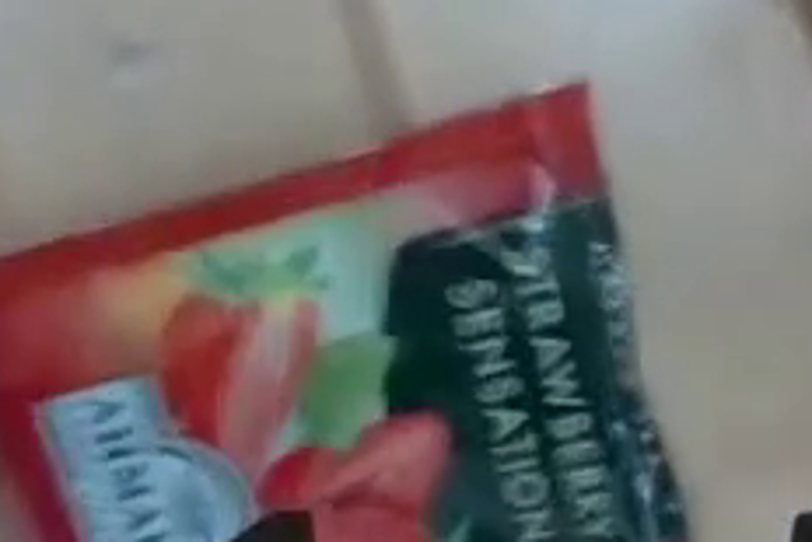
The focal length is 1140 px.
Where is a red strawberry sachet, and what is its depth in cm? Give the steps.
Pixel: (330, 344)
Edges: (13, 529), (634, 358)
Span in the image = √((634 - 13)² + (529 - 358)²) = 644 px
True span ≈ 7.2 cm
Depth = focal length × true span / span in the image = 1140 × 7.2 / 644 = 12.7 cm
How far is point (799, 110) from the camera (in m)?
0.123
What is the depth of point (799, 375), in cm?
13.0
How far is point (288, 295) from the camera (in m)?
0.123
